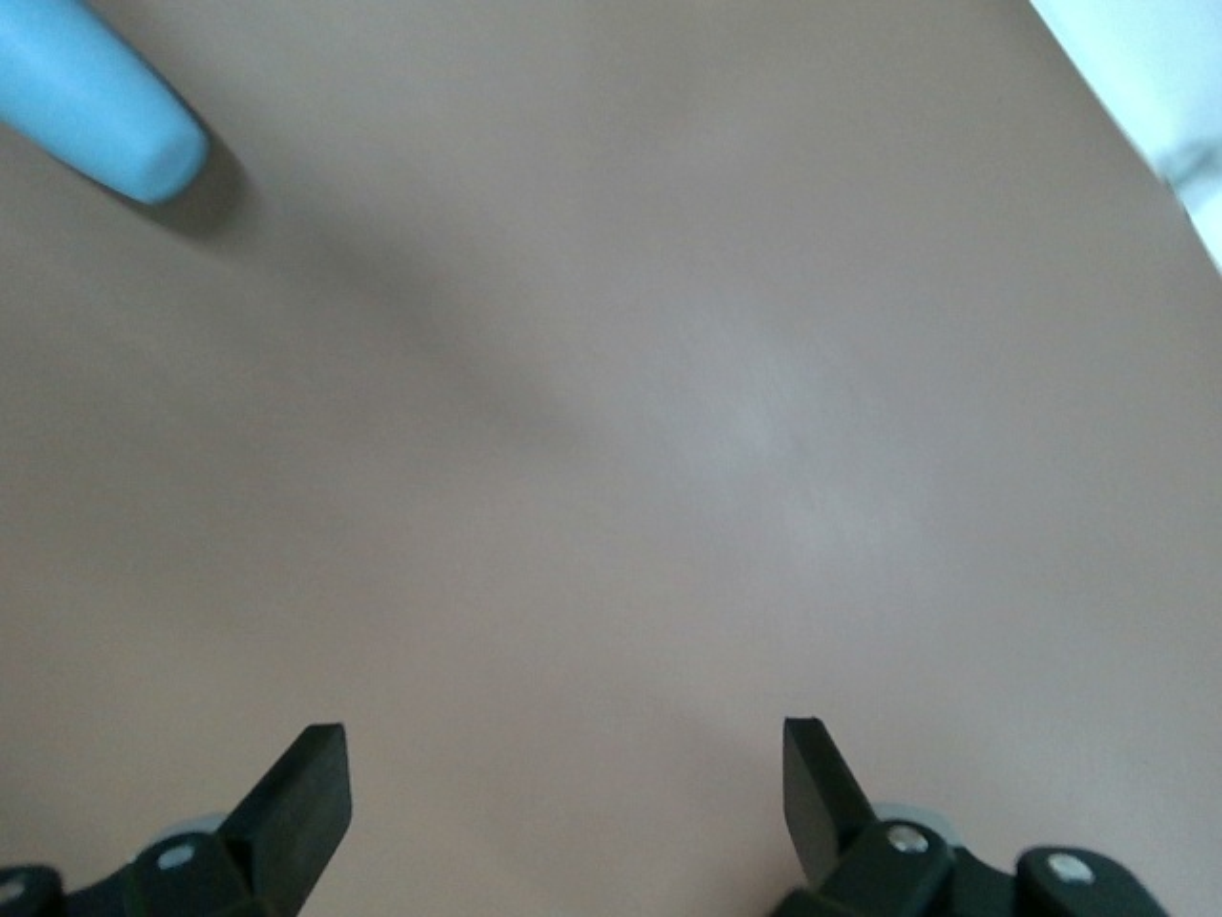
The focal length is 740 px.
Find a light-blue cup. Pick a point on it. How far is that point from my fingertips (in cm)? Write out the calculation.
Where the fingertips would meet: at (566, 730), depth ≈ 16.4 cm
Light-blue cup: at (79, 90), depth ≈ 37.3 cm
Forward = object depth - fingertip depth = 37.3 - 16.4 = 20.9 cm
Right of the fingertips ≈ -26.2 cm
Down from the fingertips ≈ -24.8 cm
Distance = √(forward² + right² + down²) = √(20.9² + (-26.2)² + (-24.8)²) = 41.7 cm
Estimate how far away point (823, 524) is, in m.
0.50
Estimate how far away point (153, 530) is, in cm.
47.9
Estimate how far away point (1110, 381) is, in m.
0.49
